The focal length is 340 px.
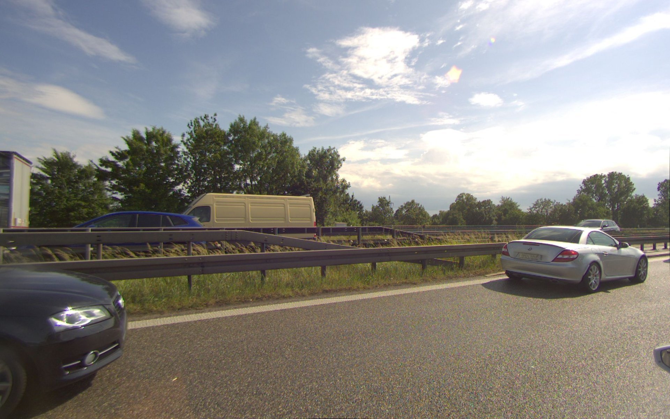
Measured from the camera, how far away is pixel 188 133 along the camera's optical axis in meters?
31.1

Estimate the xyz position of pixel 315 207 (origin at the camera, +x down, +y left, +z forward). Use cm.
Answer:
(-22, 103, 1628)

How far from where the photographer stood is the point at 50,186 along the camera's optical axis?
555 inches

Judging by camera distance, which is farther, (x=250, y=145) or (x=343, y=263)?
(x=250, y=145)

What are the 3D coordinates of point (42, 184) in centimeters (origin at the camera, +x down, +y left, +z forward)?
(-108, 1201, 1398)

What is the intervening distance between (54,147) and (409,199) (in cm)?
6352

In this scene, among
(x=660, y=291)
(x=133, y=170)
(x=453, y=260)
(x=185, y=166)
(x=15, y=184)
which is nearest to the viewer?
(x=660, y=291)

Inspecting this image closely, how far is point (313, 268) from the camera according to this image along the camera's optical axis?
811cm

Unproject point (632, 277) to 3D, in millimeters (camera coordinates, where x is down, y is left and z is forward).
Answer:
(1485, -6962, 8104)

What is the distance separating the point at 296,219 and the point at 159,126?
63.6 ft

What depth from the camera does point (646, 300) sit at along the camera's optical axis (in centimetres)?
630

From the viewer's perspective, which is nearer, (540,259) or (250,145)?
(540,259)

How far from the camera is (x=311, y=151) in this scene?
1389 inches

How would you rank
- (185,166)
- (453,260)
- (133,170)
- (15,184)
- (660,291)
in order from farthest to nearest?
(185,166)
(133,170)
(15,184)
(453,260)
(660,291)

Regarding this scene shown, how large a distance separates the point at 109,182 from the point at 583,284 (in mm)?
30886

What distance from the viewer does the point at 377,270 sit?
8133mm

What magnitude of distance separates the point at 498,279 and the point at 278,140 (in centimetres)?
2517

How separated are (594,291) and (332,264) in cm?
542

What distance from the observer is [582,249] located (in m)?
6.93

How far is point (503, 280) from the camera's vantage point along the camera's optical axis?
7691 mm

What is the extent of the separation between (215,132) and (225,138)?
2.79m

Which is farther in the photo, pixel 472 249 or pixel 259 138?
pixel 259 138

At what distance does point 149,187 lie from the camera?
27019mm
